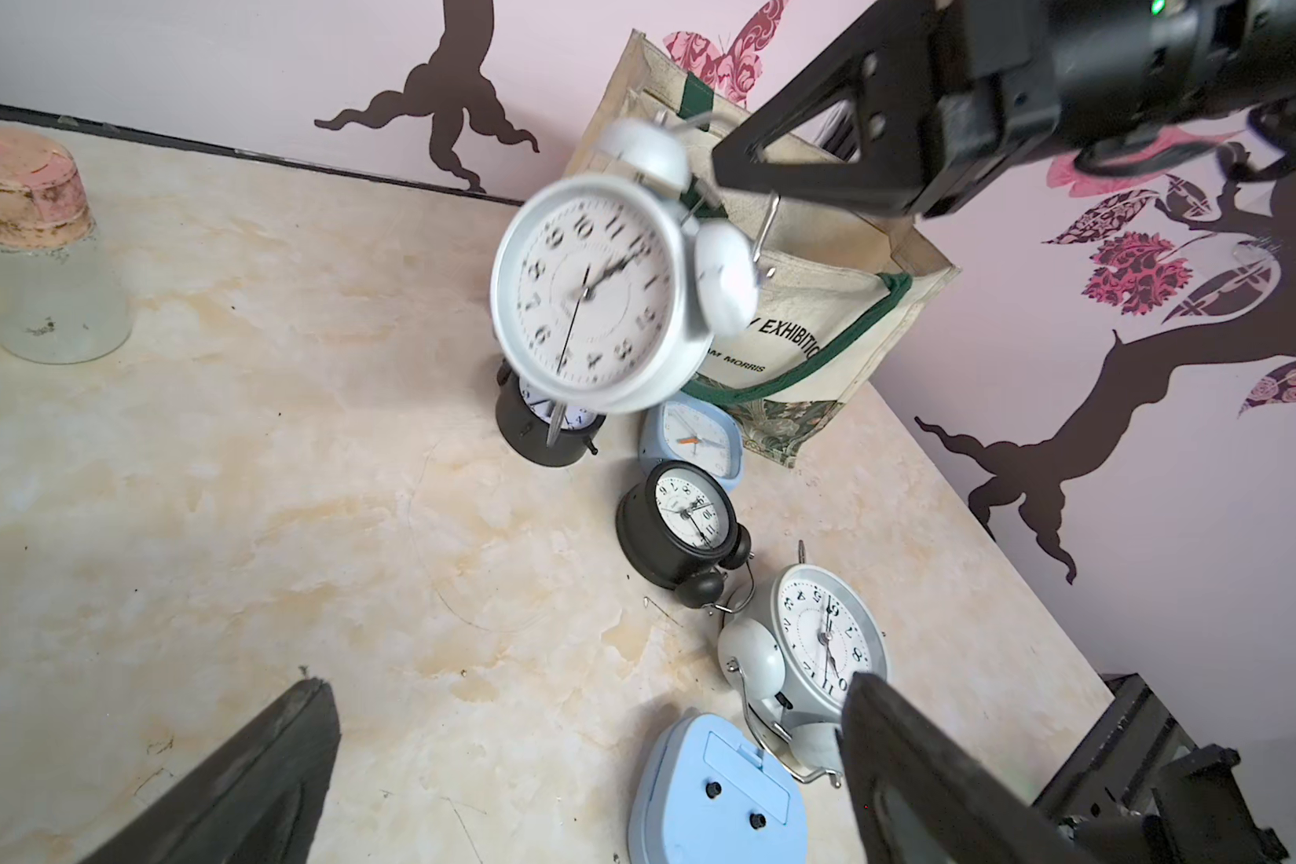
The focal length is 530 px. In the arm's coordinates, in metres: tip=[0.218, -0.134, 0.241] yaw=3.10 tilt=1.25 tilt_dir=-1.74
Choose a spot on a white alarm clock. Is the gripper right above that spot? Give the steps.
White alarm clock: pixel (608, 318)
Going straight down, the gripper lands at: (395, 855)
Offset right in the picture ≈ 0.033 m
Offset up in the picture ≈ 0.178 m
Picture right, in the arm's axes = (cos(yaw), sin(yaw)) = (cos(3.10), sin(3.10)) = (-0.999, 0.042)
Picture up, in the arm's axes = (-sin(yaw), cos(yaw)) = (-0.042, -0.999)
Move = offset right × picture right + offset up × picture up = 0.033 × (-0.999, 0.042) + 0.178 × (-0.042, -0.999) = (-0.040, -0.176) m
Goal = tip + move = (0.218, -0.134) + (-0.040, -0.176) = (0.178, -0.310) m
Distance to move = √((-0.040)² + (-0.176)²) = 0.180 m
Lined up (within 0.02 m)? 0.180 ≥ 0.02, so no
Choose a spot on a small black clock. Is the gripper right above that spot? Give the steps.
Small black clock: pixel (681, 534)
Going straight down, the gripper lands at: (395, 855)
Offset right in the picture ≈ 0.165 m
Offset up in the picture ≈ 0.183 m
Picture right, in the arm's axes = (cos(yaw), sin(yaw)) = (cos(3.10), sin(3.10)) = (-0.999, 0.042)
Picture up, in the arm's axes = (-sin(yaw), cos(yaw)) = (-0.042, -0.999)
Move = offset right × picture right + offset up × picture up = 0.165 × (-0.999, 0.042) + 0.183 × (-0.042, -0.999) = (-0.173, -0.176) m
Goal = tip + move = (0.218, -0.134) + (-0.173, -0.176) = (0.045, -0.310) m
Distance to move = √((-0.173)² + (-0.176)²) = 0.247 m
Lined up (within 0.02 m)? 0.247 ≥ 0.02, so no
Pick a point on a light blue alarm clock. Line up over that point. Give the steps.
Light blue alarm clock: pixel (692, 433)
Going straight down, the gripper lands at: (395, 855)
Offset right in the picture ≈ 0.195 m
Offset up in the picture ≈ 0.292 m
Picture right, in the arm's axes = (cos(yaw), sin(yaw)) = (cos(3.10), sin(3.10)) = (-0.999, 0.042)
Picture up, in the arm's axes = (-sin(yaw), cos(yaw)) = (-0.042, -0.999)
Move = offset right × picture right + offset up × picture up = 0.195 × (-0.999, 0.042) + 0.292 × (-0.042, -0.999) = (-0.207, -0.284) m
Goal = tip + move = (0.218, -0.134) + (-0.207, -0.284) = (0.011, -0.418) m
Distance to move = √((-0.207)² + (-0.284)²) = 0.351 m
Lined up before moving (within 0.02 m)? 0.351 ≥ 0.02, so no
